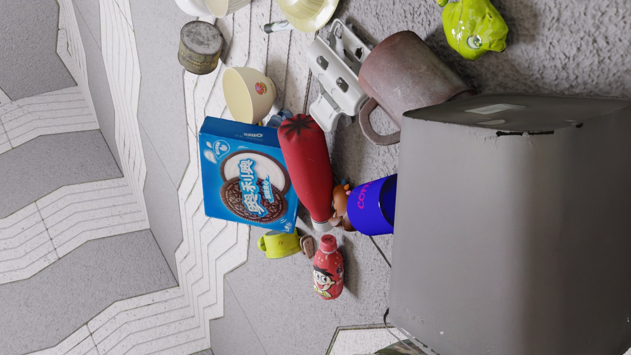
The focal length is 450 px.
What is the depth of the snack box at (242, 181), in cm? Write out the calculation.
Edge pixels: (250, 124), (250, 225)
Actual size parallel to the image plane ≈ 20.0 cm
Apparent size = 225 - 124 = 101 px
Depth = focal length * actual size / apparent size = 450 * 20.0 / 101 = 89.1 cm
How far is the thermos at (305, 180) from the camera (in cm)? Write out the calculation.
Edge pixels: (294, 115), (329, 230)
Actual size parallel to the image plane ≈ 20.7 cm
Apparent size = sqrt((329 - 294)^2 + (230 - 115)^2) = 120 px
Depth = focal length * actual size / apparent size = 450 * 20.7 / 120 = 77.6 cm
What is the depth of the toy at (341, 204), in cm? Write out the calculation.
Edge pixels: (341, 182), (347, 231)
Actual size parallel to the image plane ≈ 8.0 cm
Apparent size = sqrt((347 - 341)^2 + (231 - 182)^2) = 49 px
Depth = focal length * actual size / apparent size = 450 * 8.0 / 49 = 73.5 cm
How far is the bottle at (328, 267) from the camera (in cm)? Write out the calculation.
Edge pixels: (328, 234), (328, 299)
Actual size parallel to the image plane ≈ 12.8 cm
Apparent size = 299 - 234 = 65 px
Depth = focal length * actual size / apparent size = 450 * 12.8 / 65 = 88.6 cm
